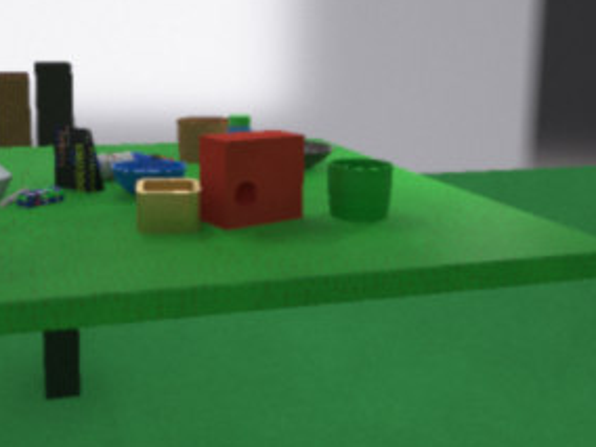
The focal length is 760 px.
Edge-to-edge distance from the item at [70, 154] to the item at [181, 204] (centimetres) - 16.9 cm
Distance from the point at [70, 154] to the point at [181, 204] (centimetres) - 30.4 cm
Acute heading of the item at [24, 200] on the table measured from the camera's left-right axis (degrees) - 57 deg
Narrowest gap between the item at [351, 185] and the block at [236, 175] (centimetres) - 3.5 cm
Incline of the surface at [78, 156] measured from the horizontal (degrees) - 90 deg
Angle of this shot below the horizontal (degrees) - 14 deg
